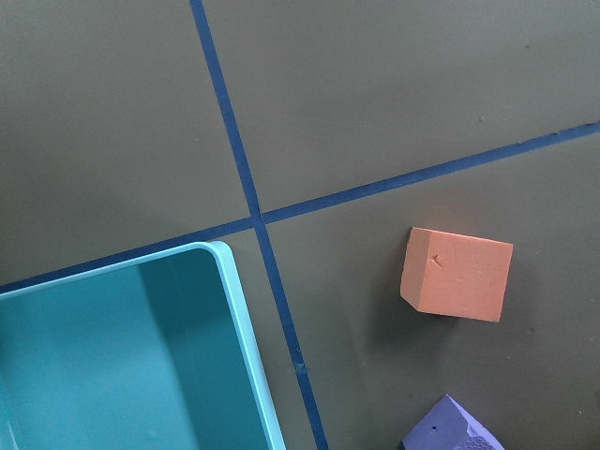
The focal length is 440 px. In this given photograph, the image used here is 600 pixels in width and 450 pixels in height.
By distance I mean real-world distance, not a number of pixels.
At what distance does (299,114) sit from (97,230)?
19.6 centimetres

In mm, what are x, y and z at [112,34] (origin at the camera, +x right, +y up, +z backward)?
(-155, 159, -358)

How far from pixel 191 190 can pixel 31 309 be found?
6.72 inches

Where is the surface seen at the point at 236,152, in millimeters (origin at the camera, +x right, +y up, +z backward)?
(-54, 64, -368)

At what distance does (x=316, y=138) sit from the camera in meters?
0.369

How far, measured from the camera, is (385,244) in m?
0.377

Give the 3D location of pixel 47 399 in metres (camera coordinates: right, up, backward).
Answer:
(-0.219, -0.149, -0.376)

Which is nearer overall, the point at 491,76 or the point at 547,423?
the point at 491,76

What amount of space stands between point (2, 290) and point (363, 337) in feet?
1.025

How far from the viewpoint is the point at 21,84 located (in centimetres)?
35.9

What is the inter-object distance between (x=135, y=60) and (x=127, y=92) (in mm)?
27

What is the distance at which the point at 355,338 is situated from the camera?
0.383m

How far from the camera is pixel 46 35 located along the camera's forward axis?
0.357m

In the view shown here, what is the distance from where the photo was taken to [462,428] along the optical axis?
1.120 ft

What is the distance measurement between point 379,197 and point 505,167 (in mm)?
112

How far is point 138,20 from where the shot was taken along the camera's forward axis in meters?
0.358

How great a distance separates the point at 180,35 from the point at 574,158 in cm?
35.1

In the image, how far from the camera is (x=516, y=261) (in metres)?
0.382

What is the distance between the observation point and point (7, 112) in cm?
36.0

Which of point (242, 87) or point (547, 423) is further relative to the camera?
point (547, 423)
